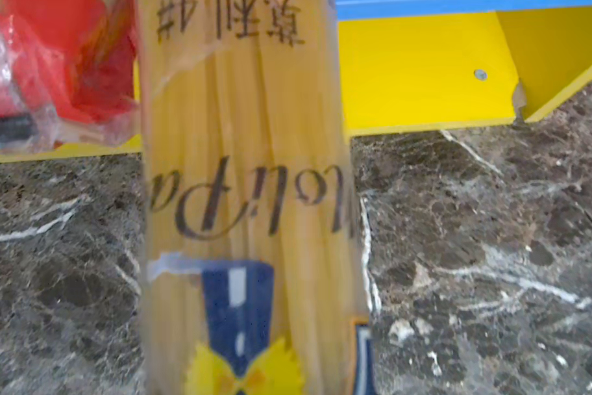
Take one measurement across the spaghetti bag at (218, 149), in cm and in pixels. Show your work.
Physical size ≈ 3.3 cm
Endpoints: (144, 152), (347, 144)
Size in the image = √((347 - 144)² + (152 - 144)²) = 203 px
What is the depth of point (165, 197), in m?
0.067
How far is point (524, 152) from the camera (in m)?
0.330
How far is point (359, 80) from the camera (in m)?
0.341
